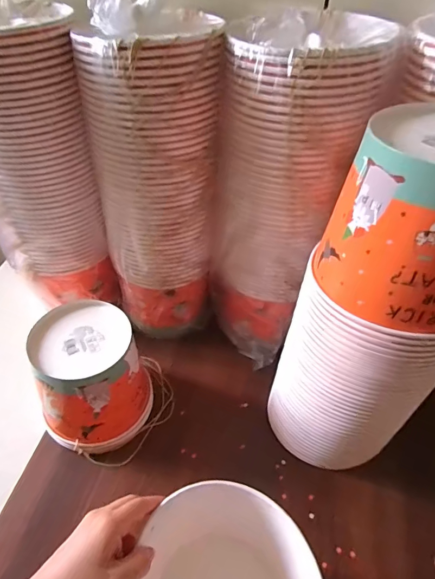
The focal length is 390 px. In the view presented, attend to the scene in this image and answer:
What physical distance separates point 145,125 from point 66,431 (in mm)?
392

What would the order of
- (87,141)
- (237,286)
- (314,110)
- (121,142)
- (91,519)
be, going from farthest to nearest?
1. (237,286)
2. (87,141)
3. (121,142)
4. (314,110)
5. (91,519)

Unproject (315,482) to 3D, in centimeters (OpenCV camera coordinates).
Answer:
(12.7, 25.7, 51.2)

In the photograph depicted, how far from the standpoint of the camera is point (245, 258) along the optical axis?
52.3 cm

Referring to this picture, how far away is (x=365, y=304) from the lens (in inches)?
13.61

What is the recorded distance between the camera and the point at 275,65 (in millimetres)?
379

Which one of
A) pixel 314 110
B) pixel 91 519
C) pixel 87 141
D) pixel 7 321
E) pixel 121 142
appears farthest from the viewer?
pixel 7 321

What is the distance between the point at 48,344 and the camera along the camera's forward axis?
47.0 cm

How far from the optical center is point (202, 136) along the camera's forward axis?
462 millimetres

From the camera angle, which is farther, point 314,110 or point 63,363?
point 63,363

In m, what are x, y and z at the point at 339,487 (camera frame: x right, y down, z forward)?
(0.157, 0.259, 0.506)

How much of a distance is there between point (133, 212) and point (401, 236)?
31.8 cm

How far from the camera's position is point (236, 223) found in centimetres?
49.5

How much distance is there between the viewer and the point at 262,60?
1.254ft

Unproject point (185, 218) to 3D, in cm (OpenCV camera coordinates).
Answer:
(-4.5, -9.3, 51.7)

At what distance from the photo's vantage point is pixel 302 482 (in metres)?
0.513

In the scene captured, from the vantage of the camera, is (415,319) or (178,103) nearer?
(415,319)

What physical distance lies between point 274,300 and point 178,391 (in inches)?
8.20

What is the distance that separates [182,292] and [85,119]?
274 mm

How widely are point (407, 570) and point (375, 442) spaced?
0.140 meters

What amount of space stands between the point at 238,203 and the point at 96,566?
394 mm

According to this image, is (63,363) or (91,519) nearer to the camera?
(91,519)

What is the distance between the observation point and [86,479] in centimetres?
49.1
